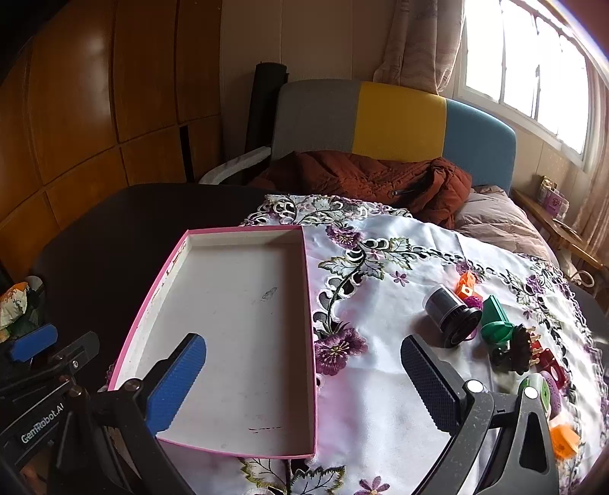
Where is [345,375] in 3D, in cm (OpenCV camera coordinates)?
(3.9, 10.1, 19.8)

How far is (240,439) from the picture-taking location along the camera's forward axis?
0.480 ft

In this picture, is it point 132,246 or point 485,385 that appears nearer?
point 485,385

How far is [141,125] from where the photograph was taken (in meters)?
0.709

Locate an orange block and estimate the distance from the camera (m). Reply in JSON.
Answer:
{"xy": [467, 286], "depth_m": 0.272}

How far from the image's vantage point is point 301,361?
20.8cm

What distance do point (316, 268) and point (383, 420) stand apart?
0.678ft

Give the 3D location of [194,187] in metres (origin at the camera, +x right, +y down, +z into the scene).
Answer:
(-0.298, -0.216, 0.568)

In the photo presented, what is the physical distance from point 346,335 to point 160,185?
2.333 feet

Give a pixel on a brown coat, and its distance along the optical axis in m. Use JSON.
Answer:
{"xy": [364, 171], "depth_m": 0.731}

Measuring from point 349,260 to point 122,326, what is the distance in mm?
330

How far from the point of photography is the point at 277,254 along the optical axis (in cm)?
33.3

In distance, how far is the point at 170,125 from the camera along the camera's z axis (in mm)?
867

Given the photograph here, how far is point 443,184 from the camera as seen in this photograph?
0.584 meters

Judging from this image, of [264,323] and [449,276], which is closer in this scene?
[264,323]

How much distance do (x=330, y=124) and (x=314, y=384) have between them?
97.0cm

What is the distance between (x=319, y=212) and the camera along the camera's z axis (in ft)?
1.415

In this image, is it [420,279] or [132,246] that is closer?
[420,279]

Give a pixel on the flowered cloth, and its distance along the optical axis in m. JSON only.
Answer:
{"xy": [385, 411], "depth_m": 0.169}

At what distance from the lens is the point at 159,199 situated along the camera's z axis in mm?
523
